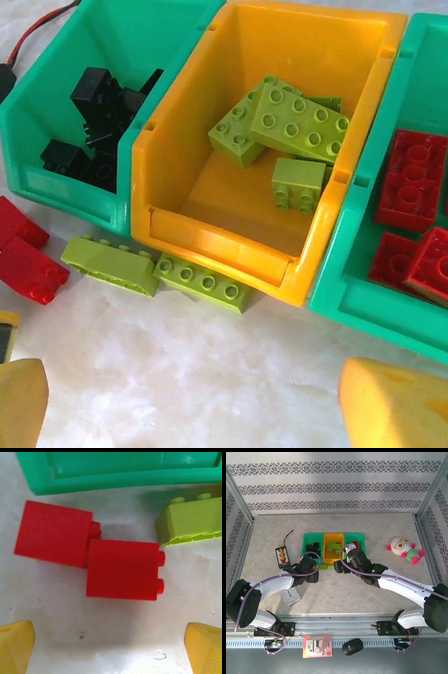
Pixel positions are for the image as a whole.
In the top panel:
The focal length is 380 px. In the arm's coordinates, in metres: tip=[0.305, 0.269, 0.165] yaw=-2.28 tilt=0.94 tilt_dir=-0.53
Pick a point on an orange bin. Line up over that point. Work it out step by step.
Orange bin: at (219, 244)
Spot straight below the gripper: (253, 405)
Offset right in the picture ~ -0.008 m
Offset up in the picture ~ 0.086 m
Picture right, in the arm's axes = (cos(yaw), sin(yaw)) = (cos(-2.28), sin(-2.28)) = (-0.651, -0.759)
Picture up, in the arm's axes = (-sin(yaw), cos(yaw)) = (0.759, -0.651)
Move = offset right * picture right + offset up * picture up = -0.008 * (-0.651, -0.759) + 0.086 * (0.759, -0.651) = (0.070, -0.050) m
Goal = tip + move = (0.305, 0.269) + (0.070, -0.050) = (0.375, 0.219) m
Distance to move = sqrt(0.070**2 + (-0.050)**2) = 0.086 m
Lined up before the move (within 0.02 m)? 0.086 >= 0.02, so no
